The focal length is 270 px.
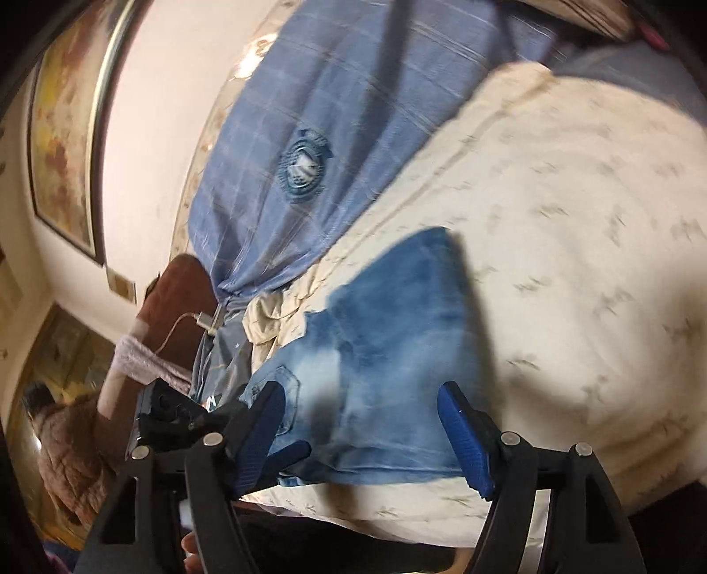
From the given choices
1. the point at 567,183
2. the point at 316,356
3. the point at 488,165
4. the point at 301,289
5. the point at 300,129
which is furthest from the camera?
the point at 301,289

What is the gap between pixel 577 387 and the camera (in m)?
0.092

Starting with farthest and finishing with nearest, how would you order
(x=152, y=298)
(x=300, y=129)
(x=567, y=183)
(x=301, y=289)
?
(x=152, y=298) > (x=301, y=289) > (x=300, y=129) > (x=567, y=183)

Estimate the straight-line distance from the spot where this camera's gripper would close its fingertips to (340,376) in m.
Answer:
0.144

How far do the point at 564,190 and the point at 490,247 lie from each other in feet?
0.241

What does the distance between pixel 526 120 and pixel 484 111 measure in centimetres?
8.6

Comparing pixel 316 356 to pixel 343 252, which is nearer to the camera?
pixel 316 356

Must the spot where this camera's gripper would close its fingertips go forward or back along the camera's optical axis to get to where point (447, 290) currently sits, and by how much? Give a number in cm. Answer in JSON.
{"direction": "forward", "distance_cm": 4.8}

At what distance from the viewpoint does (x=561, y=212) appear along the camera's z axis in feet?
0.420

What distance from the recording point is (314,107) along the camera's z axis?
40.3 centimetres

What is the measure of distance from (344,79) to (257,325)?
1.791ft

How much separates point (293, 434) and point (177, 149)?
40.64 inches

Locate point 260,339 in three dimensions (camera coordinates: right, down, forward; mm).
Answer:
(-221, 67, 587)

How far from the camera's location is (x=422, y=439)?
0.467 feet

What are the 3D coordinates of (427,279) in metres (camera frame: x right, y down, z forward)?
(0.051, -0.022, 0.192)

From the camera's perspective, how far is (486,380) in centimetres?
14.1

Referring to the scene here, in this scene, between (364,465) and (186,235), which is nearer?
(364,465)

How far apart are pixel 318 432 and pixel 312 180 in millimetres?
446

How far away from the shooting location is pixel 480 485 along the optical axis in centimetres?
6.3

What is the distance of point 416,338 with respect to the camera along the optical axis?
181mm

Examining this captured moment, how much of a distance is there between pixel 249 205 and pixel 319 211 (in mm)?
211

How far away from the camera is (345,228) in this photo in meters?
0.492

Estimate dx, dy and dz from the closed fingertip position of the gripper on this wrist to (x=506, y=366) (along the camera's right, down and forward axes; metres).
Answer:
(0.083, -0.005, 0.005)

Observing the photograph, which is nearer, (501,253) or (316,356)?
(501,253)

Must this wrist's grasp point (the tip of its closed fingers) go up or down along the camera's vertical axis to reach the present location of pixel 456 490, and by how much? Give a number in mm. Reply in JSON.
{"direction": "down", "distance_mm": 76}

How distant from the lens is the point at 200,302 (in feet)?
3.319

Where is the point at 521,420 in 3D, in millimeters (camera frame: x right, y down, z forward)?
(84, 56, 112)
